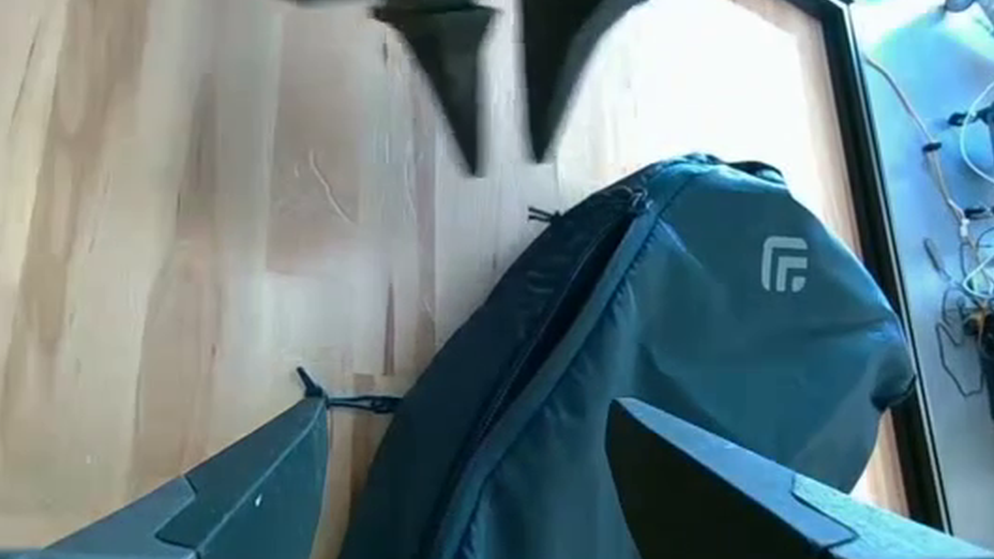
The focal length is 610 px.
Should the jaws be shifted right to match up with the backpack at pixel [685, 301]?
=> Yes.
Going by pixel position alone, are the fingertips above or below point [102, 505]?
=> In the picture, the fingertips are above point [102, 505].
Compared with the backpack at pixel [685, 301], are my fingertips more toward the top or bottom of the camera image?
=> The fingertips are nearer the bottom of the camera image than the backpack at pixel [685, 301].
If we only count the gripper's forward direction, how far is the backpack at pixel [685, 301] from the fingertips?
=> To be level with the backpack at pixel [685, 301], the gripper must still advance 13.9 cm.
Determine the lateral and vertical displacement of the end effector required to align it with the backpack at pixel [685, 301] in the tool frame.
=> In the gripper's frame, pointing the fingers straight at the backpack at pixel [685, 301] calls for a shift of 9.9 cm to the right and 2.3 cm down.
